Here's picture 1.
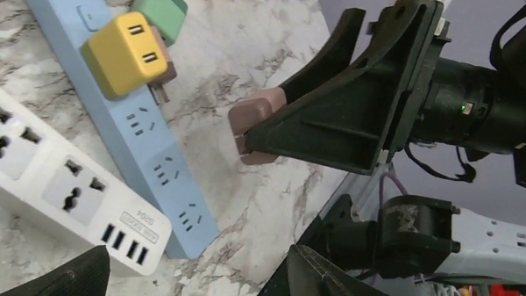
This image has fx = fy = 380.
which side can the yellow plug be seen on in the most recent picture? Left.
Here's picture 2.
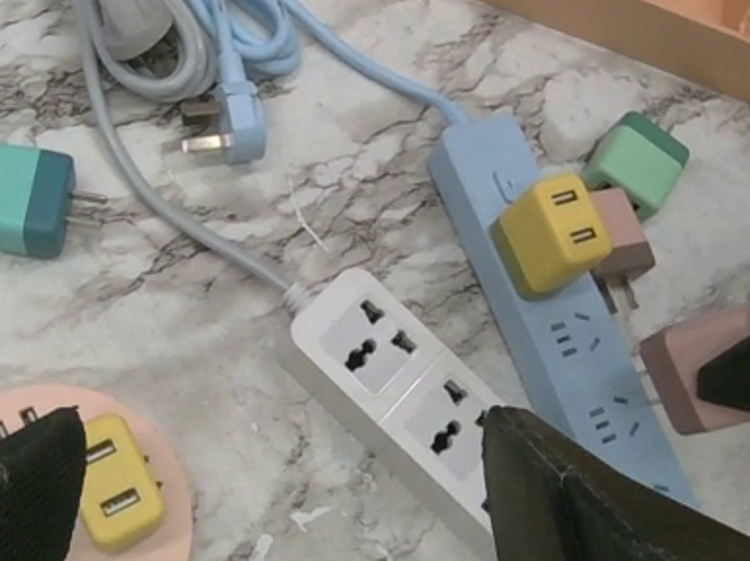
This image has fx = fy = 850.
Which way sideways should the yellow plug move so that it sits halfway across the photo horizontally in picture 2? Left.
